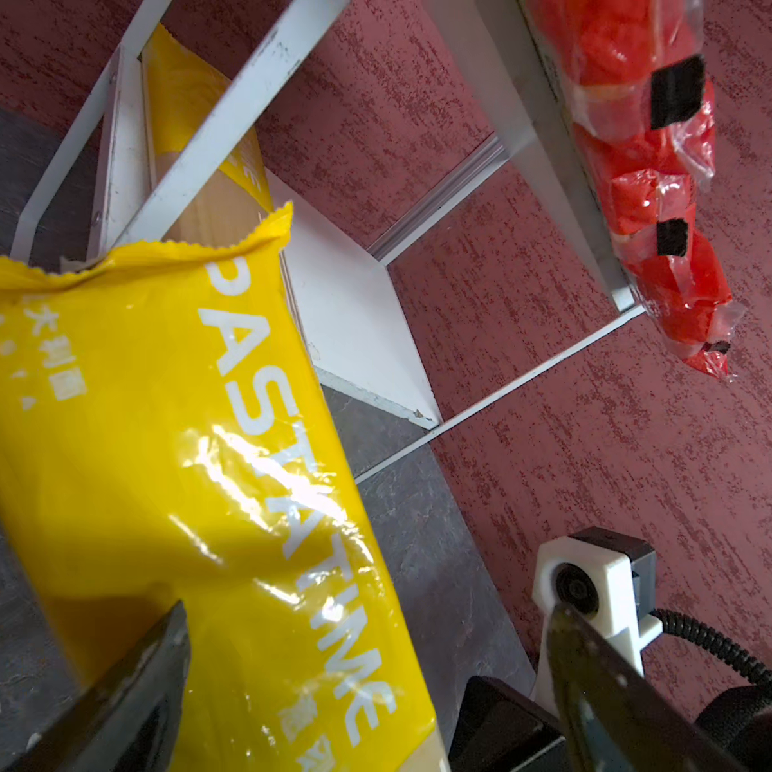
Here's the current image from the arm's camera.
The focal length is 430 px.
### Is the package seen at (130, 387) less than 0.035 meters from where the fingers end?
nope

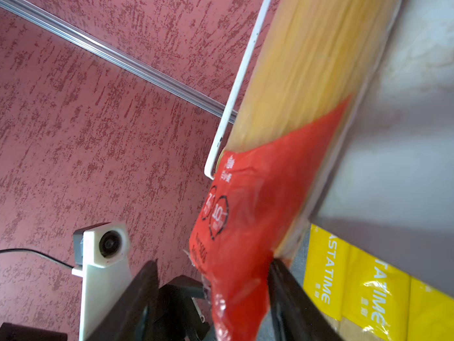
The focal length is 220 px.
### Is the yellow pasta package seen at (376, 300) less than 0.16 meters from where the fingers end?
nope

